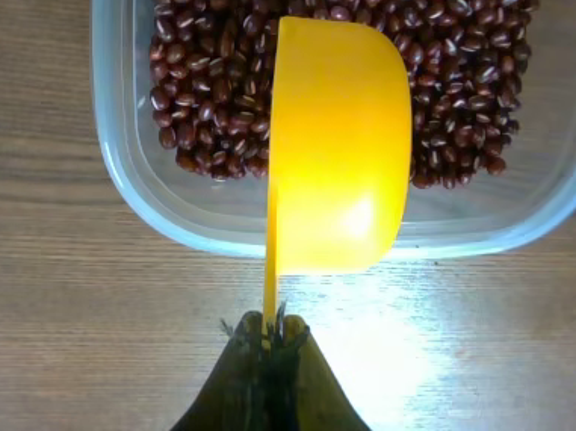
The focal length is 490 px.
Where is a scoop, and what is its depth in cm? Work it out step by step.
Location: (340, 91)
Opposite edges: (335, 272), (344, 23)
Span in the image = √((344 − 335)² + (272 − 23)²) = 249 px
Physical span ≈ 5.8 cm
Depth = focal length × physical span / span in the image = 490 × 5.8 / 249 = 11.4 cm
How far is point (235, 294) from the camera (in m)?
0.241
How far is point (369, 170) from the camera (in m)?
0.103
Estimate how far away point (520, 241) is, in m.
0.165
